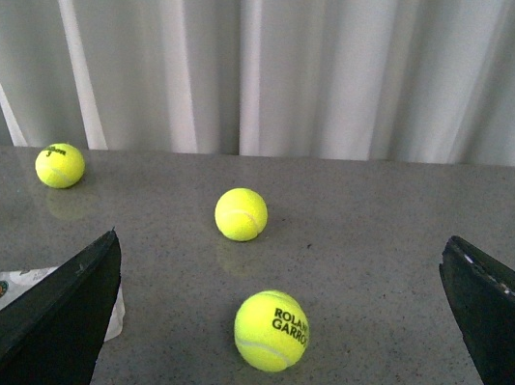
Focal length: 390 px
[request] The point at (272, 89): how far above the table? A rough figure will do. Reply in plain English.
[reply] Its height is 5in.
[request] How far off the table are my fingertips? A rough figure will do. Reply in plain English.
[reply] The drop is 11in.
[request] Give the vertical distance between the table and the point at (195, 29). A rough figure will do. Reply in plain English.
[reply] It's 9in up.
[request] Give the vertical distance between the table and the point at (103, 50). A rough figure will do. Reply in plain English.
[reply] Its height is 7in.
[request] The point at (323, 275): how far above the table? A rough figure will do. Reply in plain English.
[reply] Its height is 0in.
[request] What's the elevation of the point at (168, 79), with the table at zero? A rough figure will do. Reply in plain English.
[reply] It's 5in up.
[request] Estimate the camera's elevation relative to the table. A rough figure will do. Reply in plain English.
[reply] It's 14in up.
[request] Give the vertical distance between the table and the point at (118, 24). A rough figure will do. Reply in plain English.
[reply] It's 9in up.
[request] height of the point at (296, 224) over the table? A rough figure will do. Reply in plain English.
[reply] Its height is 0in.
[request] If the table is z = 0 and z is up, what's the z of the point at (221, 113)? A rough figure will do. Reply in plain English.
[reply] It's 3in up.
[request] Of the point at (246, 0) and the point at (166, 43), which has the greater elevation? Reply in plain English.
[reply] It's the point at (246, 0).
